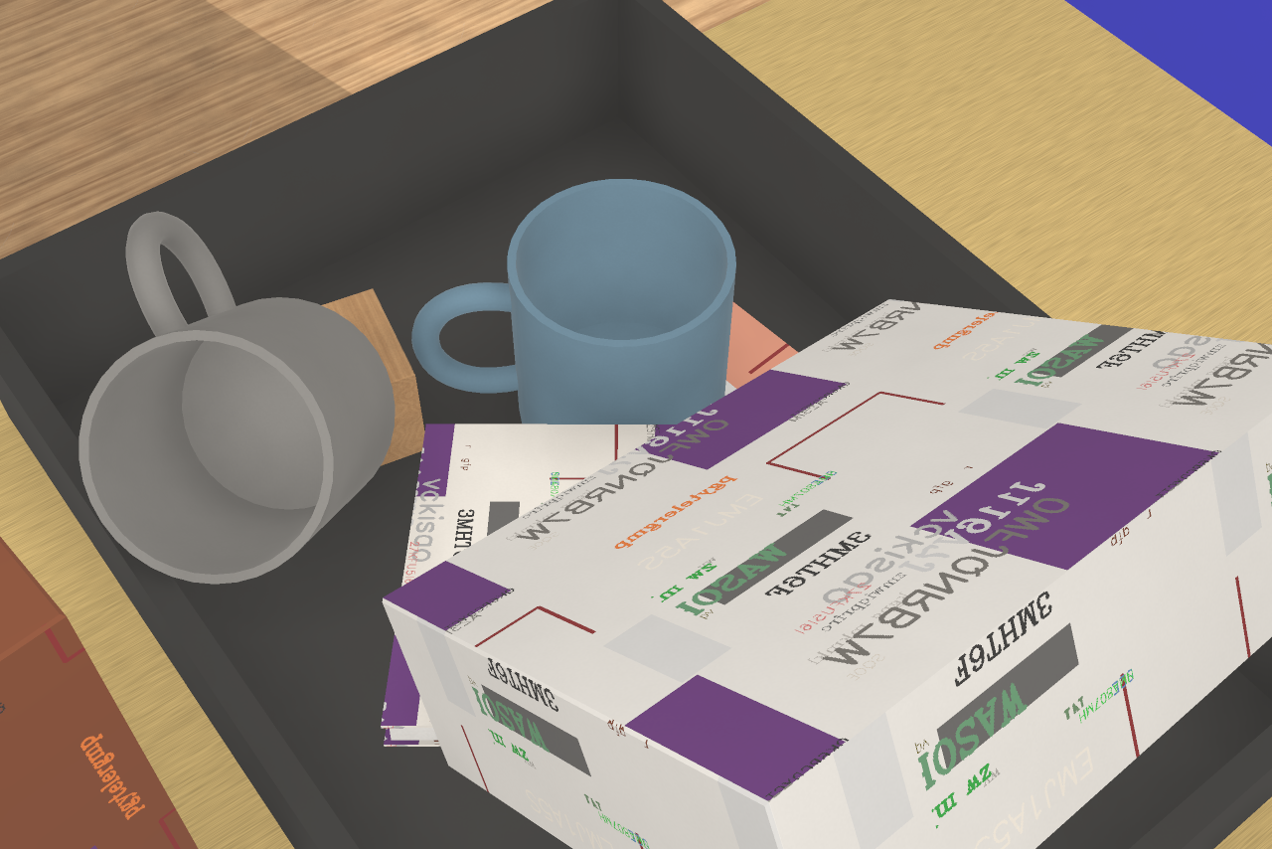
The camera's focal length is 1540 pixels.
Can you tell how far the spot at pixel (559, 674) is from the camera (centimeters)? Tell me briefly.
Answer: The distance from the camera to the spot at pixel (559, 674) is 35.4 cm.
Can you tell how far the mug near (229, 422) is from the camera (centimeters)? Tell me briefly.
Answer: The distance from the camera to the mug near (229, 422) is 53.8 cm.
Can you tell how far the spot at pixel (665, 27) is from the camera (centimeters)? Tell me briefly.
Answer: The distance from the camera to the spot at pixel (665, 27) is 63.1 cm.
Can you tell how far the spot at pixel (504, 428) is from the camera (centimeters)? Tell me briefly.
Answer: The distance from the camera to the spot at pixel (504, 428) is 54.1 cm.
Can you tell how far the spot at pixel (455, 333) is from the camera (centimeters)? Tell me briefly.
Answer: The distance from the camera to the spot at pixel (455, 333) is 62.3 cm.
